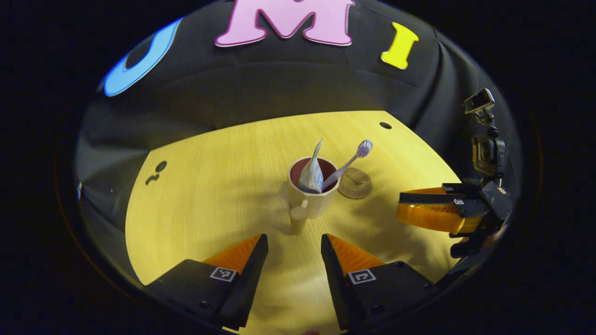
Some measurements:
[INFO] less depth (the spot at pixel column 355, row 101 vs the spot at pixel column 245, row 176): spot at pixel column 245, row 176
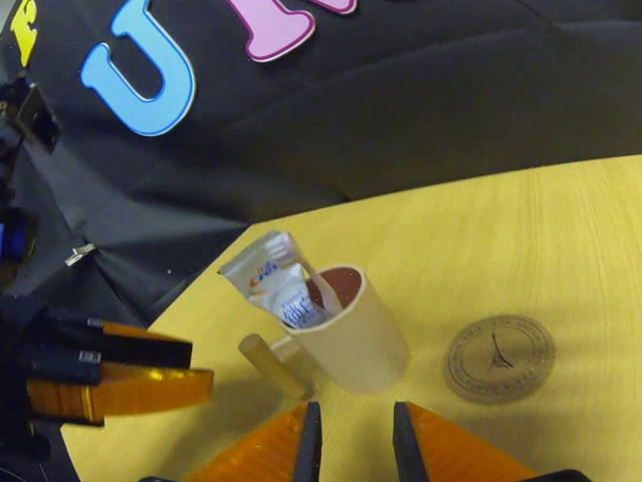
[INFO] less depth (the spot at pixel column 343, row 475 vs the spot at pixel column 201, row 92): spot at pixel column 343, row 475
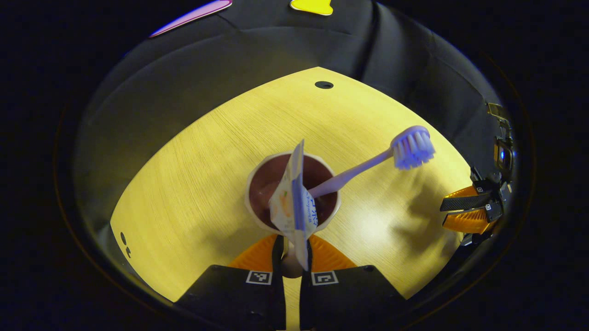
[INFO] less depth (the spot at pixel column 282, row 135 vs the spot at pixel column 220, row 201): spot at pixel column 220, row 201
